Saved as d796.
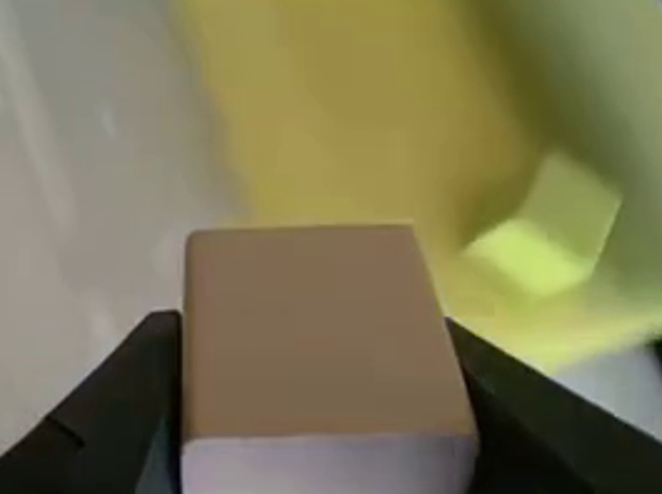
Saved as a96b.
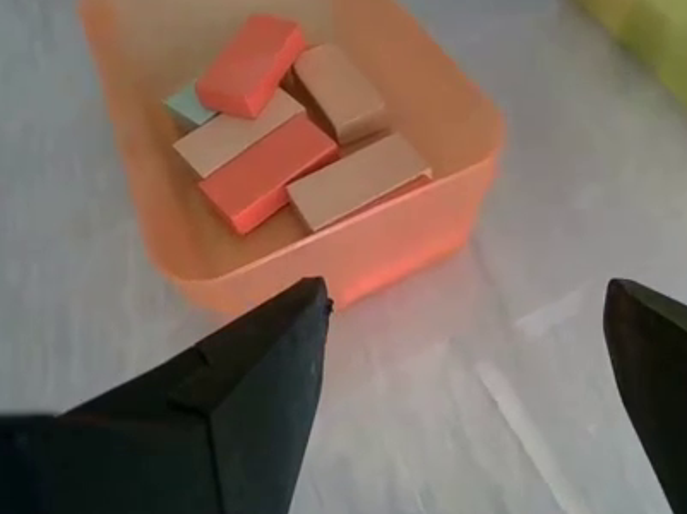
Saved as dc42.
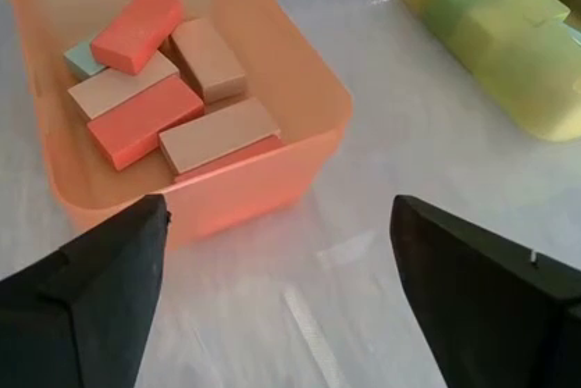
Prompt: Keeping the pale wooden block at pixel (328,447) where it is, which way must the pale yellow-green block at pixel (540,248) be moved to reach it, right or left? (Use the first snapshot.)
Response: Left

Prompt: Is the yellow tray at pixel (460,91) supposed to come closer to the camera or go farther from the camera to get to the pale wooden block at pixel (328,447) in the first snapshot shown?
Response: Closer

